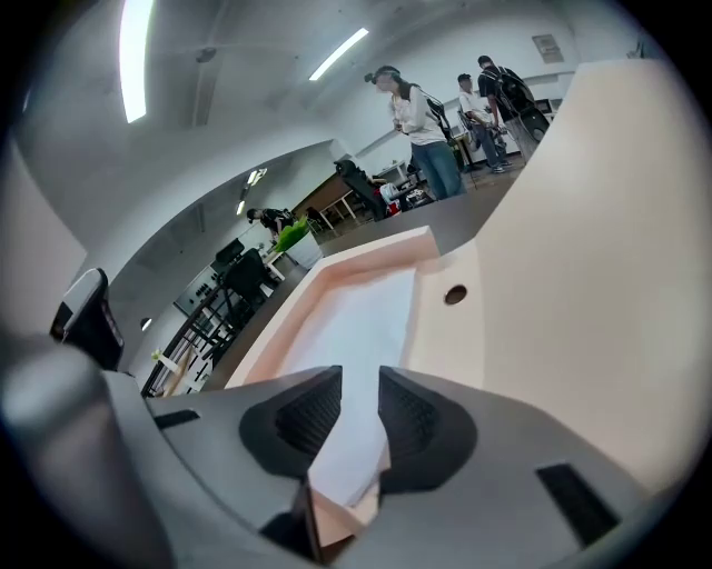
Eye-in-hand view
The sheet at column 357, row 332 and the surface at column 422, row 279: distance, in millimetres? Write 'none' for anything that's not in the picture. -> ~107 mm
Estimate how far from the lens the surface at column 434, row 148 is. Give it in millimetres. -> ~1030 mm
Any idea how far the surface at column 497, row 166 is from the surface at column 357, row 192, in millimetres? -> ~2714 mm
